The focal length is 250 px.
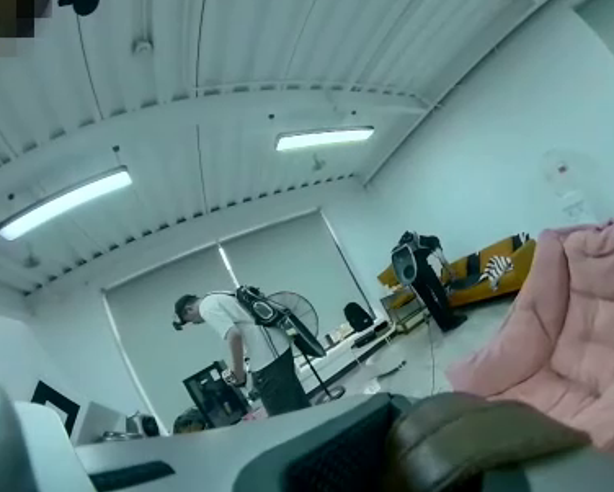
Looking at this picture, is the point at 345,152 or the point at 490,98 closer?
the point at 490,98

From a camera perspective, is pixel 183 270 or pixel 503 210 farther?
pixel 183 270

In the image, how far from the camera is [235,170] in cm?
299.6

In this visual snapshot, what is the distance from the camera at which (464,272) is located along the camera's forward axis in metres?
2.903

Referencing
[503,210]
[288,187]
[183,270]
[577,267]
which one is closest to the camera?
[577,267]

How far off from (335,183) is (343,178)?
21.8 cm

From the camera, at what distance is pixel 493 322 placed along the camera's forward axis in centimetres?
187.6

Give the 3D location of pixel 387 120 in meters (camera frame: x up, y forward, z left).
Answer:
(1.761, 3.119, -1.007)

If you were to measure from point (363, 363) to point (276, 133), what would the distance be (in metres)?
2.813

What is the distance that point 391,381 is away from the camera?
2111mm

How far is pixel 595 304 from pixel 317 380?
3.082 meters

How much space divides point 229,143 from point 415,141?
2474 mm

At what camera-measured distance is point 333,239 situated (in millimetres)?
4159

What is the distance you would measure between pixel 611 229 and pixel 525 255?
85.81 inches

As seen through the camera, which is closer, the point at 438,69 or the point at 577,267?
the point at 577,267

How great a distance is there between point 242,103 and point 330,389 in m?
3.148

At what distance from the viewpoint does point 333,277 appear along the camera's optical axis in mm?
3944

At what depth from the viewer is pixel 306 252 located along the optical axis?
3.958 m

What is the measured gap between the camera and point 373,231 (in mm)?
4277

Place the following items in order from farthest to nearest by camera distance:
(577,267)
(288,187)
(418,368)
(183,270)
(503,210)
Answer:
(288,187)
(183,270)
(503,210)
(418,368)
(577,267)

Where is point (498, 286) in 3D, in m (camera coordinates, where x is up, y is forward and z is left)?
(-0.409, 2.076, -2.035)

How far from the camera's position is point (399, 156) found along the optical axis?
142.24 inches

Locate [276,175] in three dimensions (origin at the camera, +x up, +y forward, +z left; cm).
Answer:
(95.6, 347.9, 43.1)
